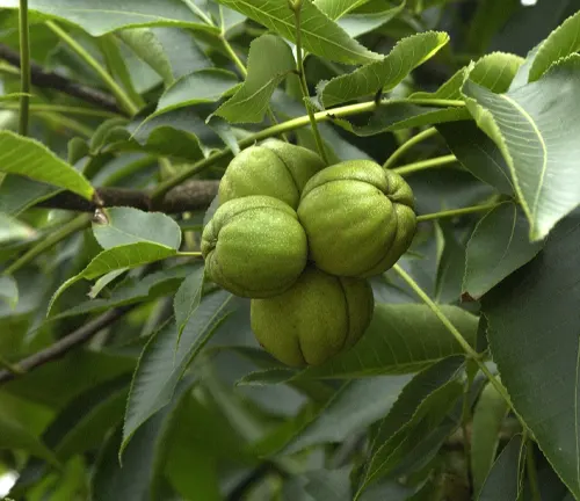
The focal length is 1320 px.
Question: The hickory nut cluster less wide than 4 centimeters?
Answer: no

Question: Set the gripper width for the tree twig @ (139, 198): how wide is it? Measure in cm.
Answer: approx. 0.8 centimeters

Question: What's the distance from my viewpoint to the tree twig @ (139, 198)? Measure in cm.
Answer: approx. 51.1 centimeters

Question: Next, the distance between the tree twig @ (139, 198) and the hickory nut cluster @ (306, 245). Measure in cm.
Answer: approx. 12.4 centimeters

Question: Could you estimate how far the hickory nut cluster is from the camera? Measure in cm.
Answer: approx. 40.5 centimeters

Question: Let's figure out how wide the green stem @ (281, 130) is. Measure in cm.
Answer: approx. 0.3 centimeters

Question: Which is at a greater distance from the camera, the green leaf @ (398, 343) or the green hickory nut @ (313, 318)?
Answer: the green leaf

